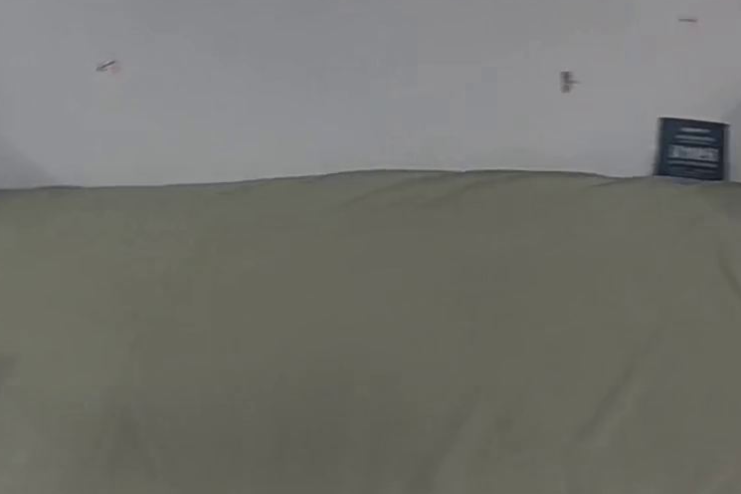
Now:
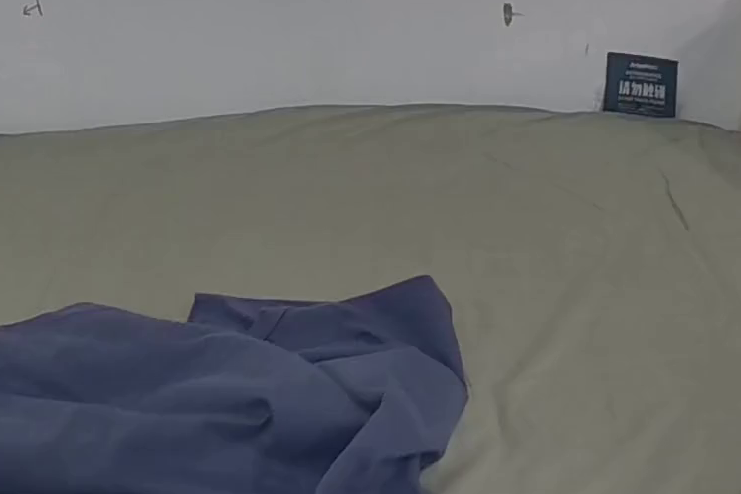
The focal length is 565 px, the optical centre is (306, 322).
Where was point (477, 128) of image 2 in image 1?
[537, 195]
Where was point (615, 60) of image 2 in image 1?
[667, 124]
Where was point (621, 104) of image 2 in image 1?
[673, 168]
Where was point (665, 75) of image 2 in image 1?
[716, 138]
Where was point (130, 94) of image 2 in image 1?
[200, 152]
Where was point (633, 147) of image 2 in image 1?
[686, 212]
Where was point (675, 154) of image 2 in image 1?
[726, 218]
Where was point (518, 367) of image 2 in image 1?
[583, 427]
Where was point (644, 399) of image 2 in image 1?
[697, 457]
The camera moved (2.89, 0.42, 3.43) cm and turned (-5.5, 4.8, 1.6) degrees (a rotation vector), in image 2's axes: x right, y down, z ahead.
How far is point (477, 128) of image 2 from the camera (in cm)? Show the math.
In image 1: (537, 195)
Lens distortion: too large to triangulate
Estimated depth ≈ 85.1 cm
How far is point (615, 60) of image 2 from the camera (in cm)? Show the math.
In image 1: (667, 124)
Lens distortion: too large to triangulate
Estimated depth ≈ 98.0 cm
